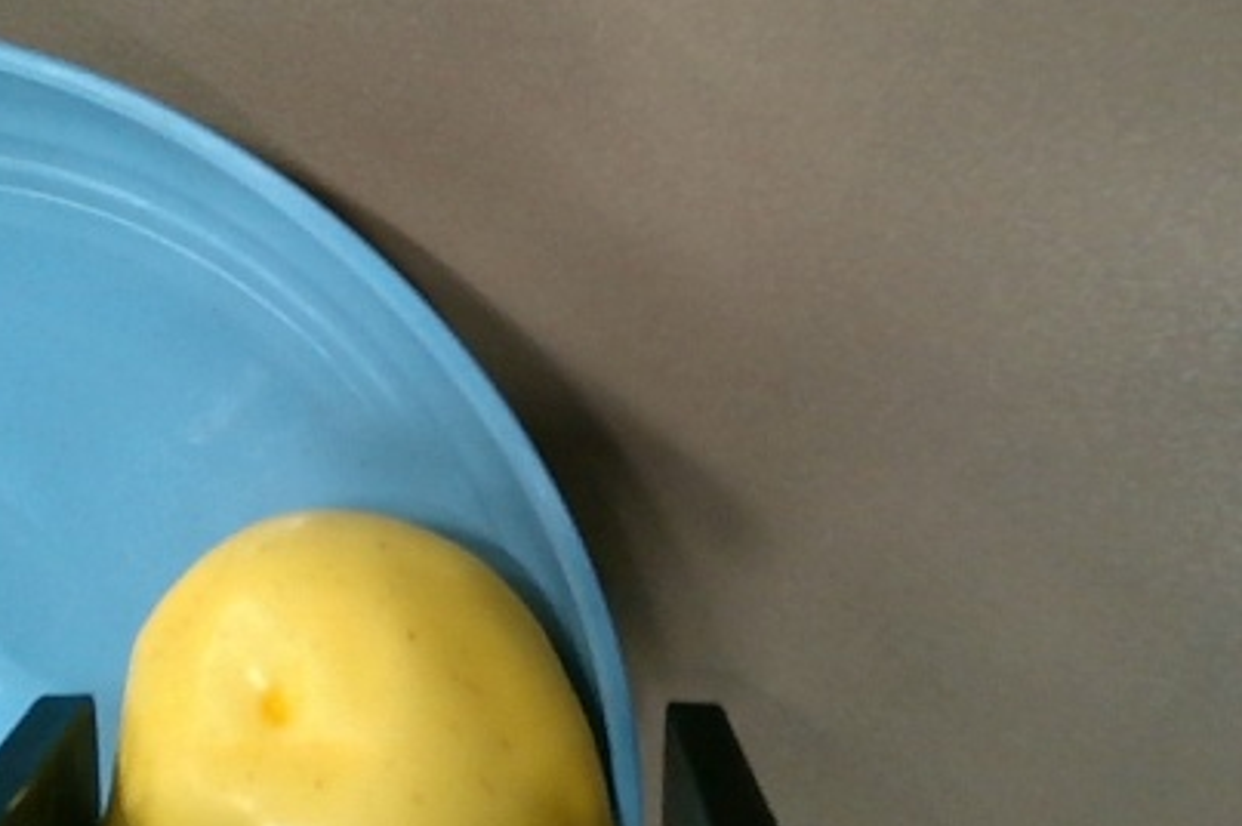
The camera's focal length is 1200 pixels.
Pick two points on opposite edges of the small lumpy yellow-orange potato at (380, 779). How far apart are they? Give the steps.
Actual size ≈ 5.8 cm
Endpoints: (115, 779), (605, 779)
Apparent size = 605 - 115 = 490 px
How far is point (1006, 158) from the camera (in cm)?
14.7
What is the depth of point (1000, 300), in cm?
15.0
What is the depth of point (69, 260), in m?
0.162
